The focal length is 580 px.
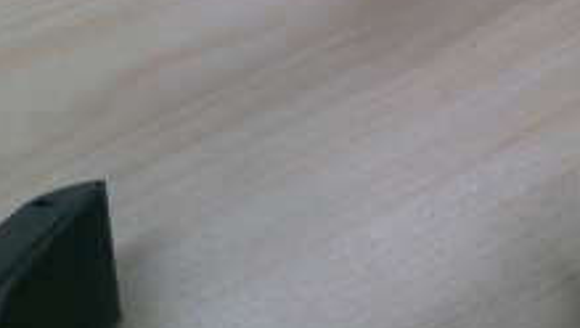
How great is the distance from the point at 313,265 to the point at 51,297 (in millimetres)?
48

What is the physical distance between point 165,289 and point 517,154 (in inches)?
2.87

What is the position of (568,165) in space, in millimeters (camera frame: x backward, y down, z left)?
(-113, 0, -55)

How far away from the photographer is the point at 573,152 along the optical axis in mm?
115

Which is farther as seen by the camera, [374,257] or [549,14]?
[549,14]

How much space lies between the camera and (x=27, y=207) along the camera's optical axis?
7.7 centimetres

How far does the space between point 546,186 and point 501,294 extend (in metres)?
0.025

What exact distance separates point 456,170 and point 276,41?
4.9 cm

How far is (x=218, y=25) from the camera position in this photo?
0.132m

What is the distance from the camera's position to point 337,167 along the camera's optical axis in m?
0.113

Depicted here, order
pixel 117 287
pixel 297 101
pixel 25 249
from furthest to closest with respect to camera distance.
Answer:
1. pixel 297 101
2. pixel 117 287
3. pixel 25 249

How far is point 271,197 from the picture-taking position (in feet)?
0.362

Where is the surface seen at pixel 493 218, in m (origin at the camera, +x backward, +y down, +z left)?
(-0.108, 0.010, -0.039)

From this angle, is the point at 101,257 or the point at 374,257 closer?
the point at 101,257

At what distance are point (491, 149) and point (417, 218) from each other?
0.022 meters

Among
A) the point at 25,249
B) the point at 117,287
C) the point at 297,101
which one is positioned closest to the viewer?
the point at 25,249

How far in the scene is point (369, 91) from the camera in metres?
0.122

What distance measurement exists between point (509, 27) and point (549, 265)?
57 millimetres

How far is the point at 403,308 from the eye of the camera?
0.100 meters

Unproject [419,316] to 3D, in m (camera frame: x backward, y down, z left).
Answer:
(-0.099, 0.026, -0.023)

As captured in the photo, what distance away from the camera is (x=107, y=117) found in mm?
120

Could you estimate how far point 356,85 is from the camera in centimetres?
12.3
